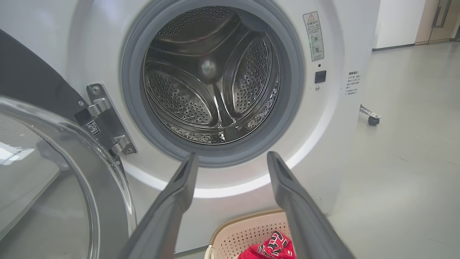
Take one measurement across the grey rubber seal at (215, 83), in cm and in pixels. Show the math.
Real span: about 34.0 cm
Edge pixels: (121, 83), (303, 83)
Apparent span = 303 - 121 = 182 px
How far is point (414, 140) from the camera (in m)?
0.849
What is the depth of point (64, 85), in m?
0.234
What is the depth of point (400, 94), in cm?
134.5
